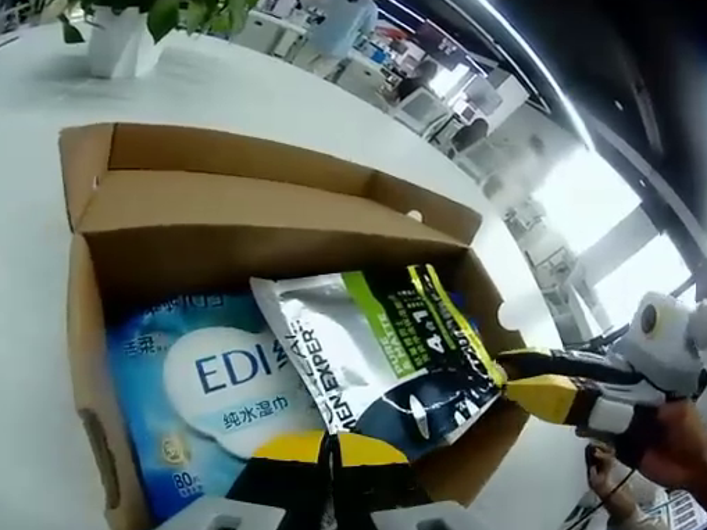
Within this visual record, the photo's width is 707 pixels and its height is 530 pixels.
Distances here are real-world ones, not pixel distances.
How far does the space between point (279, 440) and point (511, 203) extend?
13.375 feet

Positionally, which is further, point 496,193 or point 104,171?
point 496,193

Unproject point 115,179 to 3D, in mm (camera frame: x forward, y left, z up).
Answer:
(140, 154, 63)

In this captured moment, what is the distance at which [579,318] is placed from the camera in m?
1.602

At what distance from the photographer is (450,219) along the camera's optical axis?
290mm

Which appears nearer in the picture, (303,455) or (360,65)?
(303,455)

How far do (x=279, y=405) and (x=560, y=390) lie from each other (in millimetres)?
163

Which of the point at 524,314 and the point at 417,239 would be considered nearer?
the point at 417,239

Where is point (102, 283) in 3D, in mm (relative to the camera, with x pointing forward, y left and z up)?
(91, 107, -5)

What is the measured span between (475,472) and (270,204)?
0.661ft

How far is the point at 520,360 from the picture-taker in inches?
7.39

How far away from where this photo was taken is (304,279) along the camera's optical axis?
16.2cm

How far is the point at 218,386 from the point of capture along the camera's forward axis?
0.385 ft

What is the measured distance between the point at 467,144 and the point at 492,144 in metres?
0.263

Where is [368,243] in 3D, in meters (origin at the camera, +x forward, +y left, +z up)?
(0.178, -0.009, 0.013)

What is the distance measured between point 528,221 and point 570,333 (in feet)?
8.404

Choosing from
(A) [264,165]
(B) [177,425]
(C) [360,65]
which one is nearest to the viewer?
(B) [177,425]

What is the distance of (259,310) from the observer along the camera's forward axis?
150 millimetres

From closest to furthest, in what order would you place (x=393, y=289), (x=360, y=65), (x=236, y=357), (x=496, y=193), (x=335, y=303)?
1. (x=236, y=357)
2. (x=335, y=303)
3. (x=393, y=289)
4. (x=360, y=65)
5. (x=496, y=193)

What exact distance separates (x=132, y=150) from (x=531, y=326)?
0.711 metres

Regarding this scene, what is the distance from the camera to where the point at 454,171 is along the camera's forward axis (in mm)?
967

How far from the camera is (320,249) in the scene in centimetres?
15.8

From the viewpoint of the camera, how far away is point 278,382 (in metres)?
0.133
